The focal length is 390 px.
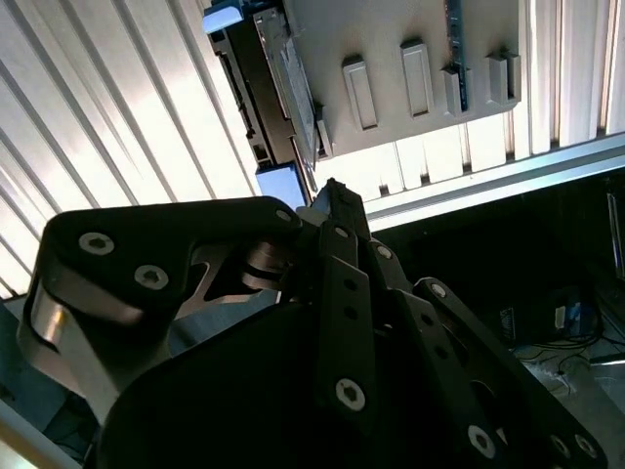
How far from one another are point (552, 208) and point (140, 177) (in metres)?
1.306

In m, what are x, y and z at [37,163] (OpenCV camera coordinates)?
(-0.257, -0.064, 0.359)

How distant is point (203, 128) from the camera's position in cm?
34.3

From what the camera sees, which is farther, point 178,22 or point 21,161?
point 21,161

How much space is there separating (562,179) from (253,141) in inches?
12.40

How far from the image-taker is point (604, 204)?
47.23 inches

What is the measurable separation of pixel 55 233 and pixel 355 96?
10.92 inches

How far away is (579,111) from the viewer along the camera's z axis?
33.0 cm

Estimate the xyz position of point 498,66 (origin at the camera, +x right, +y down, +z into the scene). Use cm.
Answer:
(14.2, -12.5, 29.0)

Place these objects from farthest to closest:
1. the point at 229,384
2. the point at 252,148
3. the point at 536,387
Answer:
the point at 252,148 > the point at 536,387 > the point at 229,384

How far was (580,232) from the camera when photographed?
4.138ft

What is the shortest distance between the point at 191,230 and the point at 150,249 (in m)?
0.013

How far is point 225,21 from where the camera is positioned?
0.153 metres

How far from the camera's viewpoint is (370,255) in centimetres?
12.0

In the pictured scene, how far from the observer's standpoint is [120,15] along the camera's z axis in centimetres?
29.5

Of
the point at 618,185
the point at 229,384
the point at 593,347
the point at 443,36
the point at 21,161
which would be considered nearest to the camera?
the point at 229,384

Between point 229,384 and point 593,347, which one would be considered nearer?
point 229,384

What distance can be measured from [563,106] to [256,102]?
0.943ft

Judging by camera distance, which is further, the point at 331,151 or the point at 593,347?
the point at 593,347

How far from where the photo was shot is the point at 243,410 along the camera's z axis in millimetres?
62

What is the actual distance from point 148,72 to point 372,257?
28.8 cm

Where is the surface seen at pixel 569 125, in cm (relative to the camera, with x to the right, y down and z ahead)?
(22.7, -9.4, 33.6)

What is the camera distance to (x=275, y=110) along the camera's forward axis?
181 mm
